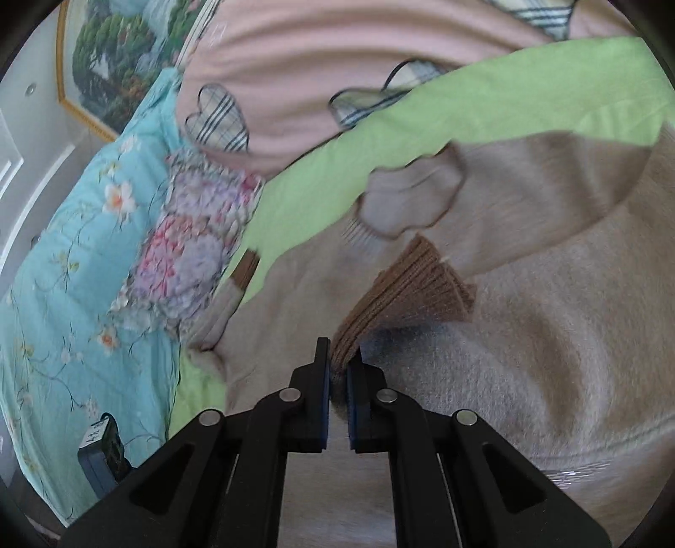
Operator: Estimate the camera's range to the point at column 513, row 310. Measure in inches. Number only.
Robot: 4.6
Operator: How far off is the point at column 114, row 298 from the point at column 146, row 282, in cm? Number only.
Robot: 9.3
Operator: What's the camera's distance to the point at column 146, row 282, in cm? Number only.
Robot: 46.2
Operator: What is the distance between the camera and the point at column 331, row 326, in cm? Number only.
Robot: 18.9
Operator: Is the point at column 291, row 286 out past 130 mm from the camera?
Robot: Yes
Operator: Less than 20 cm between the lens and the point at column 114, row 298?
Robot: No
